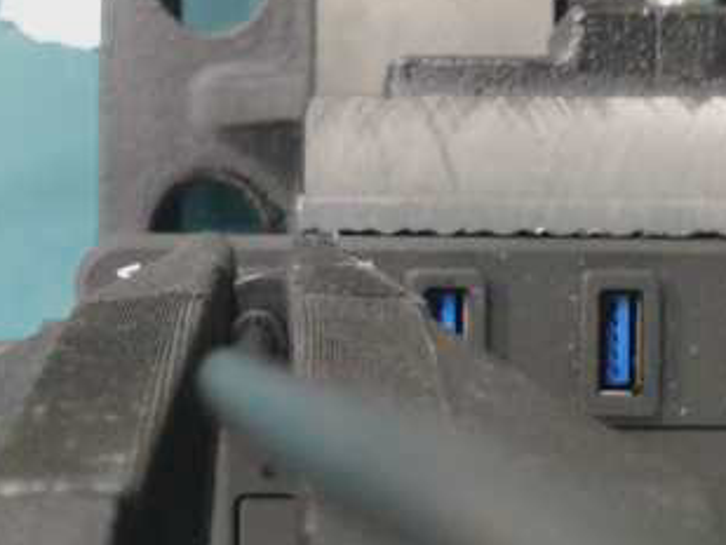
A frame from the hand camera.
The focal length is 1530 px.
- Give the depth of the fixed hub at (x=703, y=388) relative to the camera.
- 18.3cm
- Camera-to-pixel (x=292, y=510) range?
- 18.6cm
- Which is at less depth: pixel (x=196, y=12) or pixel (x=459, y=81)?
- Pixel (x=459, y=81)
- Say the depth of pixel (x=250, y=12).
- 23.3cm
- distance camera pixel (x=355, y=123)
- 18.3cm
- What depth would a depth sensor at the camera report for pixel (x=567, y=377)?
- 18.2cm
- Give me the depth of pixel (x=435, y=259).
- 18.2cm
